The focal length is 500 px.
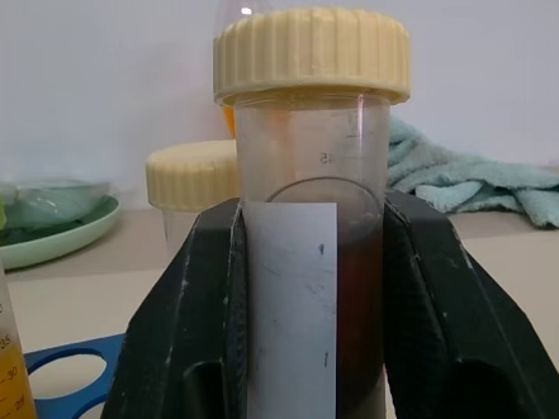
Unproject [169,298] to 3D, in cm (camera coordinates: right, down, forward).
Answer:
(-1.5, 1.2, 6.7)

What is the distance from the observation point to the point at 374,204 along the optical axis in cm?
8.0

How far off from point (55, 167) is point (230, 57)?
0.532m

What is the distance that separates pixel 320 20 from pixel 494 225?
1.306 feet

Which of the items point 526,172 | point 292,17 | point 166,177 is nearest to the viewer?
point 292,17

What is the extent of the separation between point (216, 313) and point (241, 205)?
0.092ft

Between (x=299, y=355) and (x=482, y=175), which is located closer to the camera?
(x=299, y=355)

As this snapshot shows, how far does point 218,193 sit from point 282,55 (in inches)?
2.26

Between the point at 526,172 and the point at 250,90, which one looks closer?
the point at 250,90

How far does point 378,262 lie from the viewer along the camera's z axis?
81 mm

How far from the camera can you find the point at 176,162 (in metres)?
0.126

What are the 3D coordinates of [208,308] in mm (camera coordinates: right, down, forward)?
(-9, 12, 64)

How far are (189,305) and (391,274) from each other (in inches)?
1.27

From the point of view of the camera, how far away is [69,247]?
0.423 m

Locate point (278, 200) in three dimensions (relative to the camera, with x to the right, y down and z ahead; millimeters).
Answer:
(0, -1, 78)

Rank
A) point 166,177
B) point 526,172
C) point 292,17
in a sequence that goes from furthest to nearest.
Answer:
point 526,172, point 166,177, point 292,17

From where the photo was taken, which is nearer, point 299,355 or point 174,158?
point 299,355

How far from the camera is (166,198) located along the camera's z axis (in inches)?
5.02

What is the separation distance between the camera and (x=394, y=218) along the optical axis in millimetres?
81

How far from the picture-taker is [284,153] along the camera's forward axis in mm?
77

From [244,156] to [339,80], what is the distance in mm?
21

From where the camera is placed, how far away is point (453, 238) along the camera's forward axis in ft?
0.244

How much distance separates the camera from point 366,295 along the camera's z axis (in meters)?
0.080
